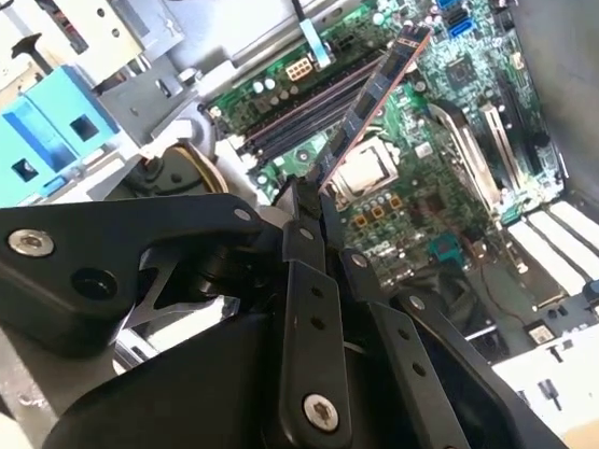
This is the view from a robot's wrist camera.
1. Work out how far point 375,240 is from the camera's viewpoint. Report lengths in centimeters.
about 42.2 cm
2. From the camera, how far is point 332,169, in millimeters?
about 165 mm
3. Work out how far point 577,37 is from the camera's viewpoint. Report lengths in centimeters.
about 27.0 cm
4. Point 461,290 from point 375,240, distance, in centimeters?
about 10.3 cm
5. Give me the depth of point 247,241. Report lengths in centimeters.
about 10.8 cm
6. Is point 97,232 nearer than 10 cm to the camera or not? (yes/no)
yes
